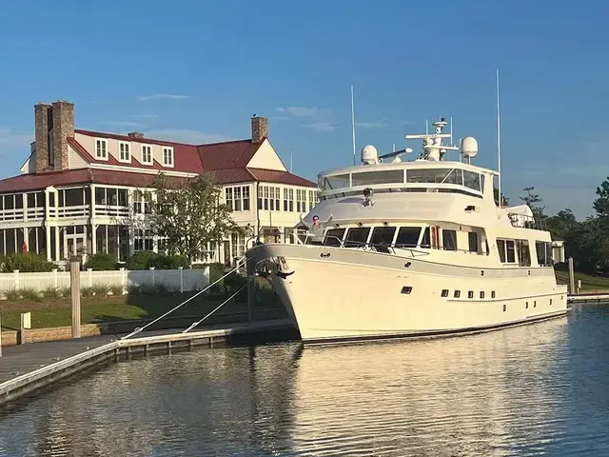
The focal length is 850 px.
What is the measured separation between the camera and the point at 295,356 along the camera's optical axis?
25.2 meters

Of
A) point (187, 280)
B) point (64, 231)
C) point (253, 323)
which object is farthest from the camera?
point (64, 231)

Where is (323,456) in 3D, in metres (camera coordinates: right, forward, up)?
(0.29, 13.36, -3.58)

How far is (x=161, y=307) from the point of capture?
35.8 meters

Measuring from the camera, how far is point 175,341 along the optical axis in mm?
28422

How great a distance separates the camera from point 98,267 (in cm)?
4003

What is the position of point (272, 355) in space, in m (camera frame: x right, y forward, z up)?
(-0.97, 25.95, -3.87)

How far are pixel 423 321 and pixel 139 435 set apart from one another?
14.6 meters

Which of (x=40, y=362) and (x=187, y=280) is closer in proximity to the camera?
(x=40, y=362)

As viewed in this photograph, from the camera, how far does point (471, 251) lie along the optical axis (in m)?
30.5

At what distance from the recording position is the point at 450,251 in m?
29.2

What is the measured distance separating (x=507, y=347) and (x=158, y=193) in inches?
1014

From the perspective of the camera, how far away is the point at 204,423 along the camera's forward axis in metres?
16.0

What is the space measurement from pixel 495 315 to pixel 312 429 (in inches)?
718

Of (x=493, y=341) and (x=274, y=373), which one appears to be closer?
(x=274, y=373)

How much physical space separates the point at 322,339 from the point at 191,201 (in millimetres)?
22224

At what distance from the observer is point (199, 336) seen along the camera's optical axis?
2898 centimetres

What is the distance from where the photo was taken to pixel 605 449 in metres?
13.4

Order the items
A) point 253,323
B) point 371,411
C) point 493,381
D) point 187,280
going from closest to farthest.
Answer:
1. point 371,411
2. point 493,381
3. point 253,323
4. point 187,280

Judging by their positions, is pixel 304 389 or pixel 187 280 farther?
pixel 187 280

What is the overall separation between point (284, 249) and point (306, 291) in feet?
4.76

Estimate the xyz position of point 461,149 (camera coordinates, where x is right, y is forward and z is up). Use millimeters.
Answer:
(6364, 34594, 3230)

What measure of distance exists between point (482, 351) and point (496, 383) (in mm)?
5900
